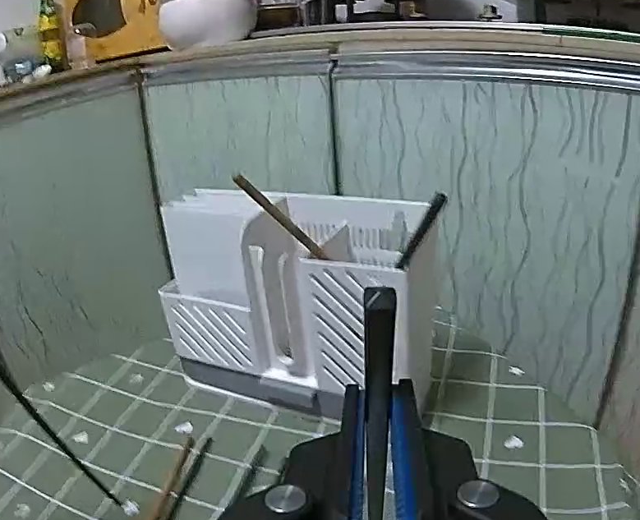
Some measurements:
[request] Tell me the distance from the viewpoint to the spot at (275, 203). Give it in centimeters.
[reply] I'd say 44 centimeters.
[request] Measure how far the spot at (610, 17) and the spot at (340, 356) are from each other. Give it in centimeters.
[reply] ~77 centimeters
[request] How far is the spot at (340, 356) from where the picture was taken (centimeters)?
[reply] Close to 39 centimeters.
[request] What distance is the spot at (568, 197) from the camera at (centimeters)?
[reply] 59 centimeters.
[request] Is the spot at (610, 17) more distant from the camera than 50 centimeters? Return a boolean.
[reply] true
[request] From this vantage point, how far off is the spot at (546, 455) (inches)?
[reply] 15 inches from the camera.
